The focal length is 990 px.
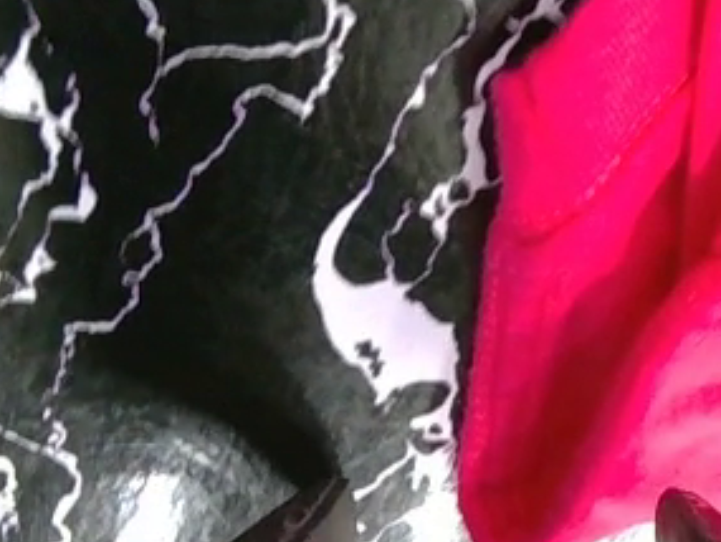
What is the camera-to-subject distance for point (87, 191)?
0.392 ft

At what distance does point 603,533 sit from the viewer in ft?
0.506

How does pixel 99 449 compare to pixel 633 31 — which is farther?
pixel 99 449

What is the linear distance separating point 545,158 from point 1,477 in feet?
0.270

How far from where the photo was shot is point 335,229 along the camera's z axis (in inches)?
5.10

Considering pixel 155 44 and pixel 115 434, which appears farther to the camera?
pixel 115 434

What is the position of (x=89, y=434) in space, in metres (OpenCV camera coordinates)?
(-0.035, 0.022, 0.136)

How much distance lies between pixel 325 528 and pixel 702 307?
0.056 m

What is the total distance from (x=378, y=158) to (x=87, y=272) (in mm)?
37

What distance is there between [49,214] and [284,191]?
0.027 meters

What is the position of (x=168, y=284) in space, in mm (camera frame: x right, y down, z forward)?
(-23, 2, 128)

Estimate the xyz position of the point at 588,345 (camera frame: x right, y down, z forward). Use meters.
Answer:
(0.031, 0.010, 0.133)

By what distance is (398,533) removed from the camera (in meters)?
0.161

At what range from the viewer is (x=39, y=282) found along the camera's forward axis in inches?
4.88

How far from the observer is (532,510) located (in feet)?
0.471

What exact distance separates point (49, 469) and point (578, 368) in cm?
7.3

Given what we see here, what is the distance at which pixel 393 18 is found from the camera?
0.117 metres

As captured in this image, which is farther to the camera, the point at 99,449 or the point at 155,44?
the point at 99,449

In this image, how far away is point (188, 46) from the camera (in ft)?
0.374

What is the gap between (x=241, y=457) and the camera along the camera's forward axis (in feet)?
0.474

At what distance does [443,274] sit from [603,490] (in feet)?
0.134
